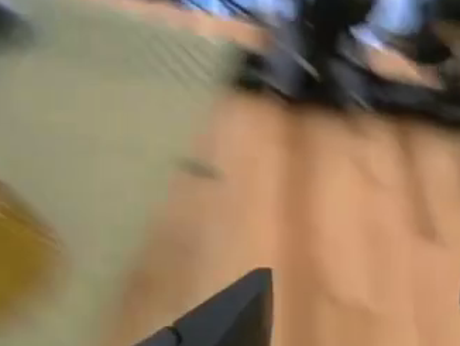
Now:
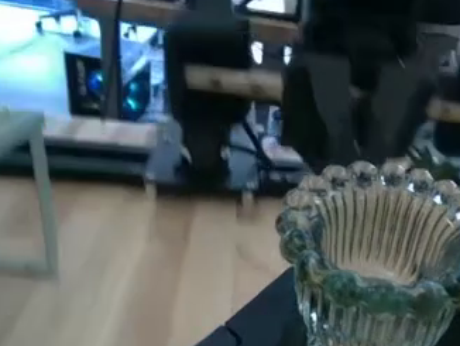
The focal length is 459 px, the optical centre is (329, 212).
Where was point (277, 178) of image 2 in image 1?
[379, 95]
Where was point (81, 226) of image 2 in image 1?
[221, 129]
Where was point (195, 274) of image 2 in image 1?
[324, 183]
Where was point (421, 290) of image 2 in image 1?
moved
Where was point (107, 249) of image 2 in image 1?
[249, 153]
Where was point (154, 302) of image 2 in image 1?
[299, 206]
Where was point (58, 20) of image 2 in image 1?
out of view
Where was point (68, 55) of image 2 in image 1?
out of view
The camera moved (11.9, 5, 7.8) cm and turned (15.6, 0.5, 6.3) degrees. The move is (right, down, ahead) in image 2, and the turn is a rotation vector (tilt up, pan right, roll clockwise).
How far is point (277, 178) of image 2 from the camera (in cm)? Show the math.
Match in image 1: (379, 95)
Lens distortion: small
Corrected for the turn = (379, 95) rotated by (-15.6, -0.5, -6.3) degrees = (367, 218)
Parallax in x = 367 − 277 = 90 px
Pixels from centre = 367 − 329 = 38 px
Depth = (focal length × move right − pixels from centre × move ahead) ÷ parallax = (459 × 11.9 − 38 × 7.8) ÷ 90 = (5462.1 − 296.4) ÷ 90 = 5165.7 ÷ 90 = 57.4 cm
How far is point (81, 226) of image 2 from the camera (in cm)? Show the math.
Match in image 1: (221, 129)
Lens distortion: small
Corrected for the turn = (221, 129) rotated by (-15.6, -0.5, -6.3) degrees = (216, 267)
Parallax in x = 216 − 81 = 135 px
Pixels from centre = 216 − 329 = -113 px
Depth = (focal length × move right − pixels from centre × move ahead) ÷ parallax = (459 × 11.9 − (-113) × 7.8) ÷ 135 = (5462.1 − (-881.4)) ÷ 135 = 6343.5 ÷ 135 = 47.0 cm
